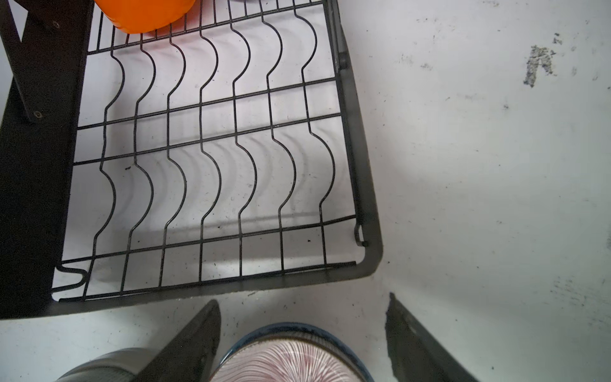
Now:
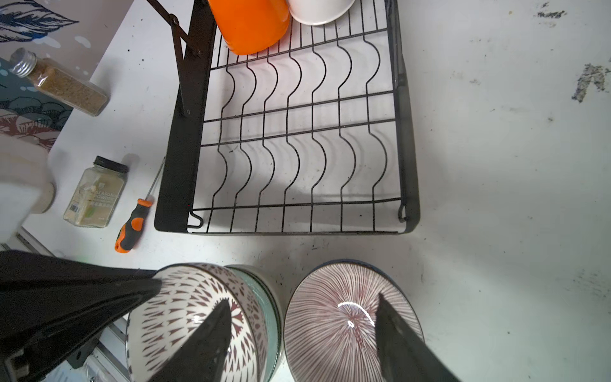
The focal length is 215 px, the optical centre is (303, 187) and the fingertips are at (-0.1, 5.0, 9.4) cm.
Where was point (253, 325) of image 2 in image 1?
out of view
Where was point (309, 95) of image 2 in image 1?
[230, 87]
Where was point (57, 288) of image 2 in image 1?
out of view
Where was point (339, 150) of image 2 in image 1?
[276, 156]
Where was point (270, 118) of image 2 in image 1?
[177, 119]
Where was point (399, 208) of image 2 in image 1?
[354, 229]
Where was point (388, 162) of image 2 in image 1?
[336, 168]
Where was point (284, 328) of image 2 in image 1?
out of view
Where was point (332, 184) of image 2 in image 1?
[269, 203]
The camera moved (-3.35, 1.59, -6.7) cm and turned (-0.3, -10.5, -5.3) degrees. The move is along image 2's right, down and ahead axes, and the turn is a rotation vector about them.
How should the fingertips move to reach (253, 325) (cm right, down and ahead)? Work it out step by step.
Same point in image 1: out of view, so can't triangulate
Depth by eye ~ 13.8 cm
Right of the camera ~ -3.2 cm
Down from the camera ~ 8.3 cm
From the fingertips = (right, down, depth) - fingertips = (-3.2, 8.3, 13.8) - (-0.1, 5.0, 9.4) = (-3.1, 3.3, 4.4) cm
Between the fingers? no
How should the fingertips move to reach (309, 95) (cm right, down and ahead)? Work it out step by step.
Same point in image 1: (230, 87)
Lens distortion: small
Without the rotation = (230, 87) rotated by (0.3, 10.5, 5.3) degrees = (281, 85)
Parallax in x = 281 - 309 = -28 px
Pixels from centre = 281 - 303 = -22 px
Depth = (focal length * move right - pixels from centre * move ahead) / parallax = (215 * (-3.35) - (-22) * (-6.7)) / (-28) = (-720.25 - 147.4) / (-28) = -867.65 / (-28) = 31.0 cm
Right of the camera ~ 0.9 cm
Down from the camera ~ -12.4 cm
From the fingertips = (right, down, depth) - fingertips = (0.9, -12.4, 31.0) - (-0.1, 5.0, 9.4) = (1.0, -17.4, 21.6) cm
Between the fingers? no
